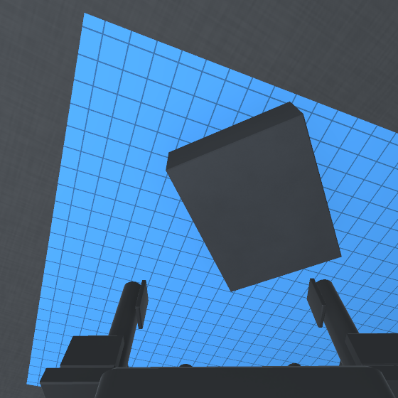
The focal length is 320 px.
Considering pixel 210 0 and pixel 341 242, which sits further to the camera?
pixel 341 242

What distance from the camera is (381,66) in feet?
0.735

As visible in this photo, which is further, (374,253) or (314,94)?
(374,253)

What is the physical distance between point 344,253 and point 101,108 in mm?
251

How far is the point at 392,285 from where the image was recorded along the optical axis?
0.329 metres

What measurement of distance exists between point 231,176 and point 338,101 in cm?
9.7

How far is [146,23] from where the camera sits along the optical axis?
208mm

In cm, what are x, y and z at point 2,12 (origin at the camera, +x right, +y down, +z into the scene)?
(-12.4, -11.8, 20.4)

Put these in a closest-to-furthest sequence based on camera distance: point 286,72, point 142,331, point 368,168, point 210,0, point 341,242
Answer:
1. point 210,0
2. point 286,72
3. point 368,168
4. point 341,242
5. point 142,331

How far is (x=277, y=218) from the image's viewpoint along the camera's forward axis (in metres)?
0.244

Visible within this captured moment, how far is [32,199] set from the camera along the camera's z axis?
10.71 inches

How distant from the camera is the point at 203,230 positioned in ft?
0.816

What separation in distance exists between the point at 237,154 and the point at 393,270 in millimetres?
219

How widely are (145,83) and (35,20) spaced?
7.7 cm

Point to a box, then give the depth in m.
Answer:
(256, 197), 0.235 m

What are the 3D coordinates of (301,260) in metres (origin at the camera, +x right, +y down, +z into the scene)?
(0.084, 0.051, 0.266)

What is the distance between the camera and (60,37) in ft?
0.693

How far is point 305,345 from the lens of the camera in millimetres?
376
